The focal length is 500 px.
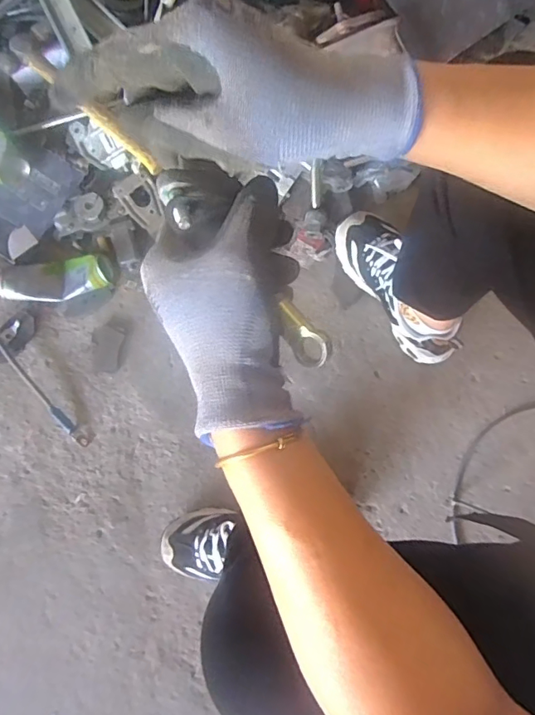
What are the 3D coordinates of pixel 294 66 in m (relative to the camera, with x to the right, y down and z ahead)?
(0.012, -0.130, 0.218)

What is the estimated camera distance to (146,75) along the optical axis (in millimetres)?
226

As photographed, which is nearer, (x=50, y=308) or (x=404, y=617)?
(x=404, y=617)

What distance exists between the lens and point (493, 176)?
0.286 meters

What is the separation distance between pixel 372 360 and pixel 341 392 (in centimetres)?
7.4

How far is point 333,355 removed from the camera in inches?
32.31

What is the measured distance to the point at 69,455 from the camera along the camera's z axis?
785mm

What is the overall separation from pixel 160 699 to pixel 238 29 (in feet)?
2.780

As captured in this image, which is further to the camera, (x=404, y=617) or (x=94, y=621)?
(x=94, y=621)

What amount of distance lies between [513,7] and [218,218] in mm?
789

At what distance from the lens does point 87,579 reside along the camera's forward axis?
0.760m

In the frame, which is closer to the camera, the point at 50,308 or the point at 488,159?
the point at 488,159

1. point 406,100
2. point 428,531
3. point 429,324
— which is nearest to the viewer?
point 406,100

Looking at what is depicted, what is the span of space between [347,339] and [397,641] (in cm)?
62.1

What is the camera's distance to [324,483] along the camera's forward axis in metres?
0.258

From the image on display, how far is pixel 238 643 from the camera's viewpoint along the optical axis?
327 millimetres

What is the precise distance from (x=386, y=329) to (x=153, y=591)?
21.81 inches

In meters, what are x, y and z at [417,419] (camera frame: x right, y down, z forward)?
(0.239, 0.099, 0.813)

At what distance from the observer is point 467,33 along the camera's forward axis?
2.442 ft

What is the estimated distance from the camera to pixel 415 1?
0.710 m

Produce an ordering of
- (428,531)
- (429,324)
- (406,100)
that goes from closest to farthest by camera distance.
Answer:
(406,100)
(429,324)
(428,531)

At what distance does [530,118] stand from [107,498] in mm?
737

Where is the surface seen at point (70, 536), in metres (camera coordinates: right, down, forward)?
(-0.309, 0.278, 0.766)
